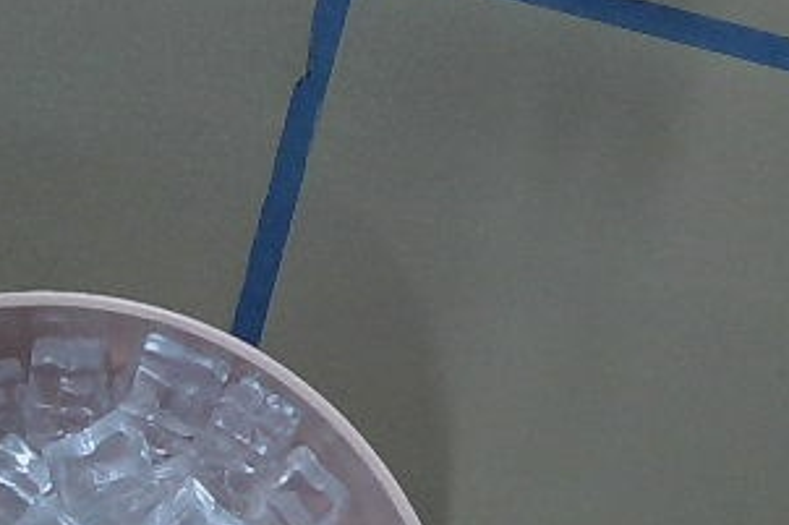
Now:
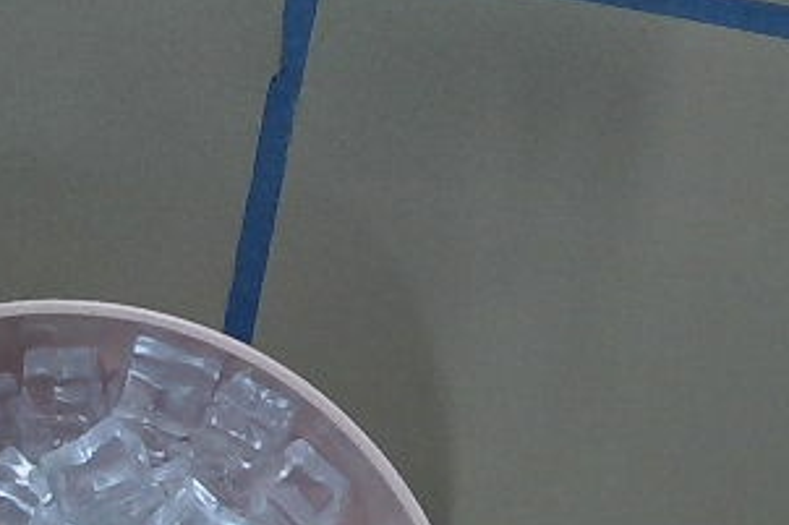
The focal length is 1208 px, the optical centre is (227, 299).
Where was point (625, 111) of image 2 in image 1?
[648, 138]
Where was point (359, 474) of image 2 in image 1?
[360, 485]
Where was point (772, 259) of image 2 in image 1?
[784, 297]
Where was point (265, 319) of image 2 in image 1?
[274, 323]
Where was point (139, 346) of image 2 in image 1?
[150, 343]
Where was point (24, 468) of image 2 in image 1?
[26, 457]
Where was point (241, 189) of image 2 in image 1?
[259, 191]
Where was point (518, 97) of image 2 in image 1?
[542, 118]
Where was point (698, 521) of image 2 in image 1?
out of view
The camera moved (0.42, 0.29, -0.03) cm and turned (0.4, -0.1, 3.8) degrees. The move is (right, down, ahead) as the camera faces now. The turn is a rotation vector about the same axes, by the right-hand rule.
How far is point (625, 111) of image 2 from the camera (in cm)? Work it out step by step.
Match in image 1: (648, 138)
Lens distortion: small
Corrected for the turn = (648, 138) rotated by (-0.4, 0.1, -3.8) degrees = (639, 119)
Parallax in x = 639 - 625 = 14 px
Pixels from centre = 639 - 227 = 412 px
Depth = (focal length * move right - pixels from centre * move ahead) / parallax = (1208 * 0.42 - 412 * (-0.03)) / 14 = (507.36 - (-12.36)) / 14 = 519.72 / 14 = 37.1 cm
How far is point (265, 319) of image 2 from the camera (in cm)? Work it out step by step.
Match in image 1: (274, 323)
Lens distortion: small
Corrected for the turn = (274, 323) rotated by (-0.4, 0.1, -3.8) degrees = (278, 328)
Parallax in x = 278 - 265 = 13 px
Pixels from centre = 278 - 227 = 51 px
Depth = (focal length * move right - pixels from centre * move ahead) / parallax = (1208 * 0.42 - 51 * (-0.03)) / 13 = (507.36 - (-1.53)) / 13 = 508.89 / 13 = 39.1 cm
